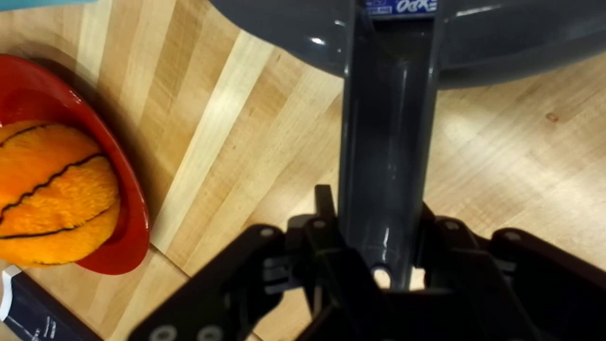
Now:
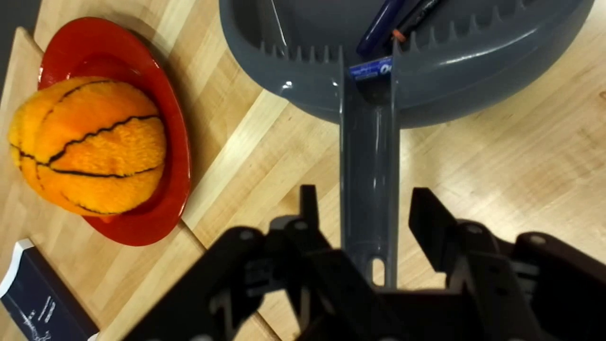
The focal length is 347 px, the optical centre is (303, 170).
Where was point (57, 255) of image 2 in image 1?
[45, 278]
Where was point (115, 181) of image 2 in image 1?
[66, 234]
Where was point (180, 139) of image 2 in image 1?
[127, 175]
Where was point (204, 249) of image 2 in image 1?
[181, 270]
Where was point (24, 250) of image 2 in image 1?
[13, 277]
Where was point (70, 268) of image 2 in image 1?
[61, 289]
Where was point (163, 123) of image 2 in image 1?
[107, 159]
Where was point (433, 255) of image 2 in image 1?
on the gripper
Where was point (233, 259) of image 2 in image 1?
on the gripper
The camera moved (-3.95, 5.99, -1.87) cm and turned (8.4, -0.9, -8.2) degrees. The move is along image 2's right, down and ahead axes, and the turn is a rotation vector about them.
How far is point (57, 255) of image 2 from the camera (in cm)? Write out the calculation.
Same point in image 1: (45, 278)
Lens distortion: small
Without the rotation = (45, 278) rotated by (-8.4, 0.9, 8.2) degrees = (24, 295)
Disparity in y = 295 − 255 = 40 px
Pixels from centre = 295 − 170 = 125 px
Depth = (focal length × move down − pixels from centre × move ahead) / disparity = (347 × 5.99 − 125 × (-1.87)) / 40 = (2078.53 − (-233.75)) / 40 = 2312.28 / 40 = 57.8 cm
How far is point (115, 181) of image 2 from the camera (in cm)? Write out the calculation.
Same point in image 1: (66, 234)
Lens distortion: small
Without the rotation = (66, 234) rotated by (-8.4, 0.9, 8.2) degrees = (56, 252)
Disparity in y = 252 − 181 = 71 px
Pixels from centre = 252 − 170 = 82 px
Depth = (focal length × move down − pixels from centre × move ahead) / disparity = (347 × 5.99 − 82 × (-1.87)) / 71 = (2078.53 − (-153.34)) / 71 = 2231.87 / 71 = 31.4 cm
